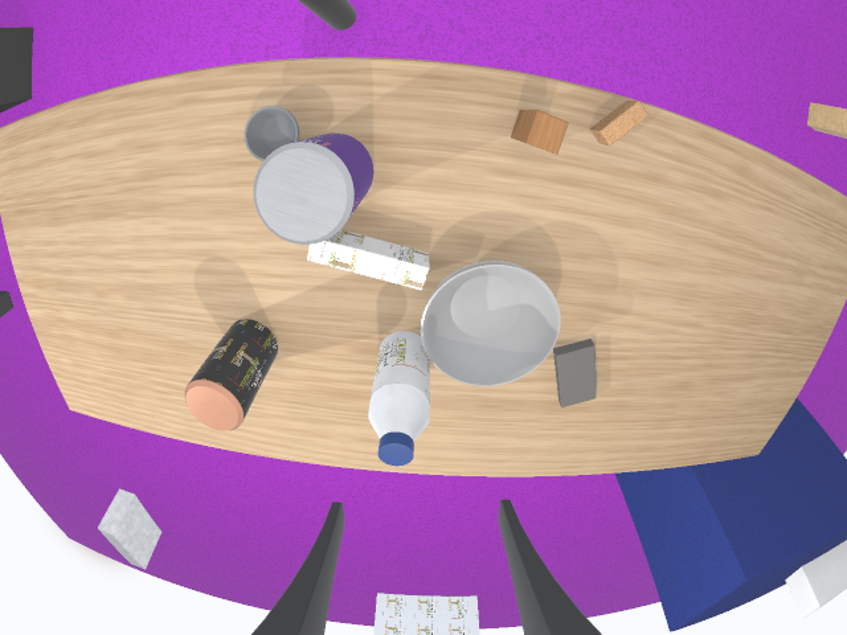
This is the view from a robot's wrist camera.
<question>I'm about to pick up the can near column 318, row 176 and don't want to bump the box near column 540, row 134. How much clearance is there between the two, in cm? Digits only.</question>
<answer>13</answer>
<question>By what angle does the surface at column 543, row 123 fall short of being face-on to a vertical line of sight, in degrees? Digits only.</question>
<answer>0</answer>
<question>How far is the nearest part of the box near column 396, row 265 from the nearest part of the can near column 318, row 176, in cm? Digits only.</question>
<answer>2</answer>
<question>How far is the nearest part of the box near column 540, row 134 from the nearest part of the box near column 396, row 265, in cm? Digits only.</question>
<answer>14</answer>
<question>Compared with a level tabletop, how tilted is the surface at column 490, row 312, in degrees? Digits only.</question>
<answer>0</answer>
